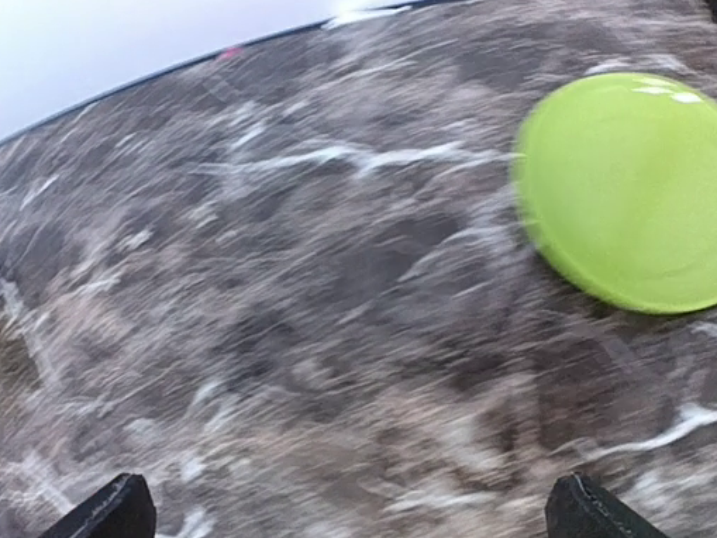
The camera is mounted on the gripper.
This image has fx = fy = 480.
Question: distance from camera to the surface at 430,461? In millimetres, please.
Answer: The camera is separated from the surface at 430,461 by 216 mm.

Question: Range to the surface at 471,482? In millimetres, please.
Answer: The distance from the camera to the surface at 471,482 is 207 mm.

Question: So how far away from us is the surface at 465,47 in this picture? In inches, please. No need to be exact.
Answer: The surface at 465,47 sits 12 in from the camera.

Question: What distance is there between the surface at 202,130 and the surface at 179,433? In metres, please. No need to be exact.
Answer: distance from the surface at 202,130 to the surface at 179,433 is roughly 0.22 m

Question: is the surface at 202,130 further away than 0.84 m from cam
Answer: No.

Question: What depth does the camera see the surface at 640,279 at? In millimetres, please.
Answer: The estimated depth of the surface at 640,279 from the camera is 213 mm.

